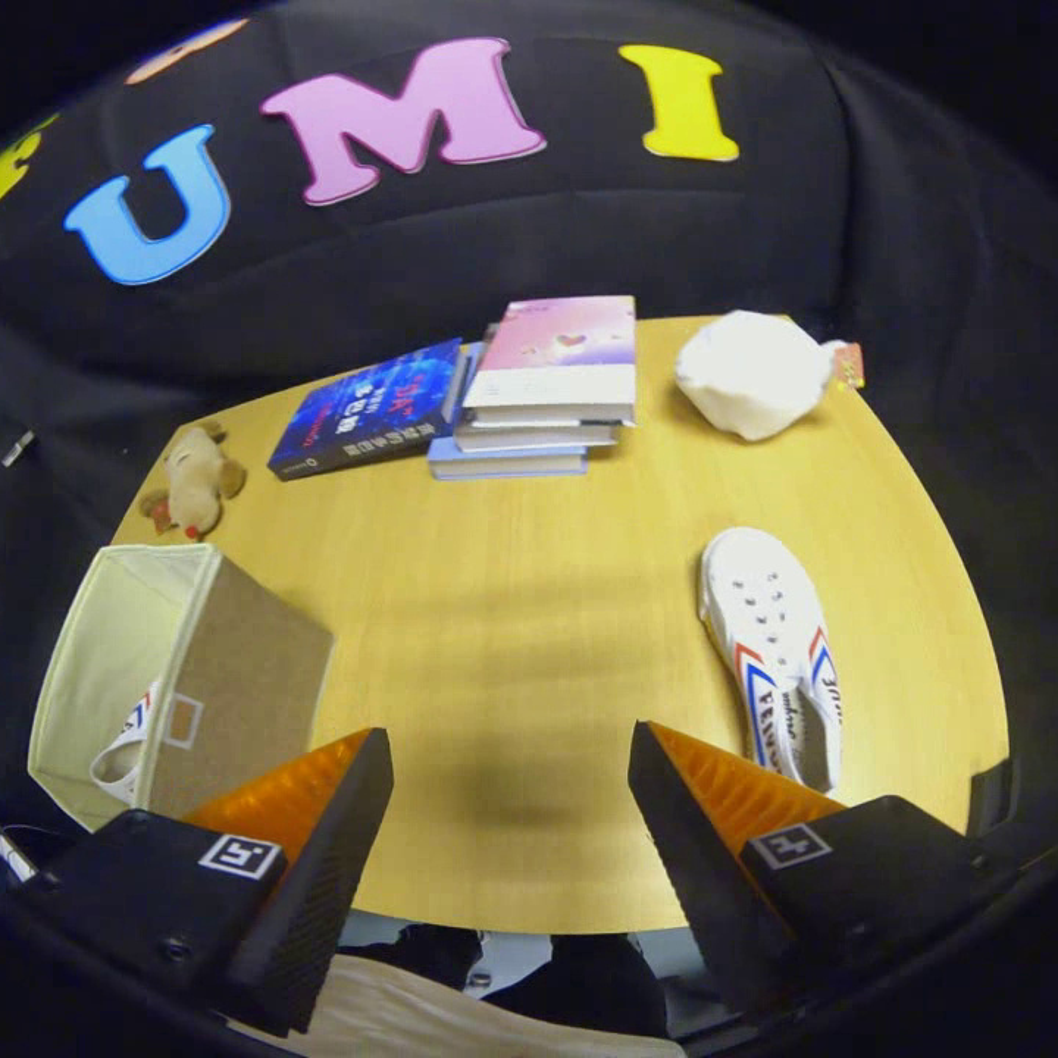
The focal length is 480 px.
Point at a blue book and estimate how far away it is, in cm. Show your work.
Location: (457, 465)
Edge pixels: (429, 458), (585, 458)
Size in the image = 585 − 429 = 156 px
Physical size ≈ 16.0 cm
Distance from the camera = focal length × physical size ÷ size in the image = 480 × 16.0 ÷ 156 = 49.2 cm
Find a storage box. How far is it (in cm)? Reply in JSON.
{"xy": [150, 634], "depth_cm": 37.9}
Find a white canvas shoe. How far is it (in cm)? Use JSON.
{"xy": [757, 600], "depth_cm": 31.7}
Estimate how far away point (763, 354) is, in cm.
38.3
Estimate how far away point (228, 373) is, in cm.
76.9
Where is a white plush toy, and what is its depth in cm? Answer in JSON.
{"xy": [751, 362], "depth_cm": 38.6}
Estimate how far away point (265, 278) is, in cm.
59.8
